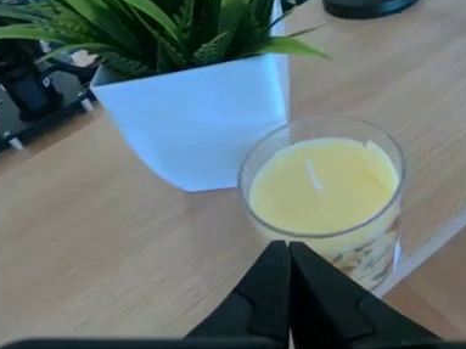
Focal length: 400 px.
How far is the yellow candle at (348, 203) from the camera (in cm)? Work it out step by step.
True size: about 4.9 cm
Endpoints: (266, 162), (397, 228)
Apparent size = sqrt((397 - 266)^2 + (228 - 162)^2) = 147 px
Distance = focal length * true size / apparent size = 400 * 4.9 / 147 = 13.3 cm
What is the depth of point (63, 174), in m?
0.224
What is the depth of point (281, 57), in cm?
13.8
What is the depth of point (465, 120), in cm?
18.0
